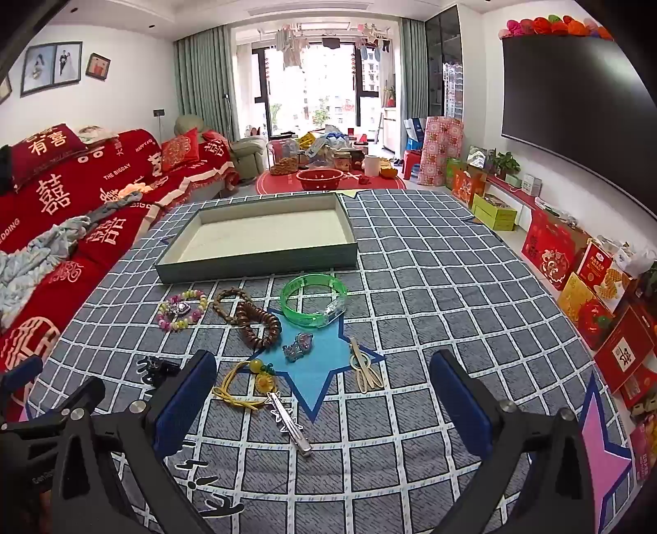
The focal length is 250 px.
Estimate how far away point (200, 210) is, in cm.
47.2
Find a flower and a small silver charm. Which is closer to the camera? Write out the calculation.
Flower: at (246, 384), depth ~ 20.6 cm
Small silver charm: at (298, 347), depth ~ 22.8 cm
Depths: 20.6 < 22.8
Closer: flower
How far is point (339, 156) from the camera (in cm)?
116.7
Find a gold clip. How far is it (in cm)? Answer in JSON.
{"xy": [365, 369], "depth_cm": 21.2}
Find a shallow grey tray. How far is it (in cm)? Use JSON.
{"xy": [255, 267], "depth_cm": 32.4}
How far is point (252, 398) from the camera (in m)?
0.194
